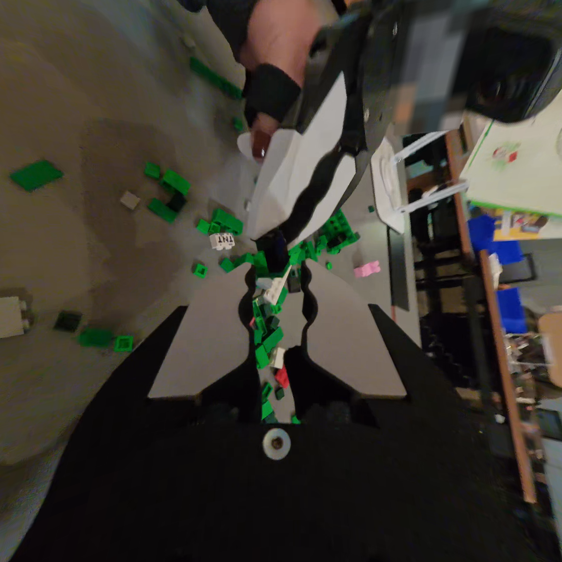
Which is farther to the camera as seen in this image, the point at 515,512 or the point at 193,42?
the point at 515,512

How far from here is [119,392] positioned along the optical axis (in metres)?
0.06

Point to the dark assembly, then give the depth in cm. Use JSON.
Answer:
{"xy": [275, 252], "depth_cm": 12.8}

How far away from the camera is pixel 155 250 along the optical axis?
0.15 metres

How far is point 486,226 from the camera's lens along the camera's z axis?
1.49 m

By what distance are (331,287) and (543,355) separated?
1.74m

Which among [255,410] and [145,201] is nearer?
[145,201]

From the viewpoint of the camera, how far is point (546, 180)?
32.0 cm

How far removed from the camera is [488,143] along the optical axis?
0.33 meters

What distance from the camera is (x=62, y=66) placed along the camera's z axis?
126 millimetres

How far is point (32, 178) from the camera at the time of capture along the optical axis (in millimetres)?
108

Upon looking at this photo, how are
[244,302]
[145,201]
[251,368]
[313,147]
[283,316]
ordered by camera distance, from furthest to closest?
1. [283,316]
2. [145,201]
3. [313,147]
4. [244,302]
5. [251,368]

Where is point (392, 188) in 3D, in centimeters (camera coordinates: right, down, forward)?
(24.6, -20.3, 52.0)

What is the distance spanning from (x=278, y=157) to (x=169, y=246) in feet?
0.29

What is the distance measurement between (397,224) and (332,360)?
543 millimetres

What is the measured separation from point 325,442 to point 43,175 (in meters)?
0.16

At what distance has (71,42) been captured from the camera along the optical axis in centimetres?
13.1

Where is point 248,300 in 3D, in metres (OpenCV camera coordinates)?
(-0.014, 0.008, 0.099)
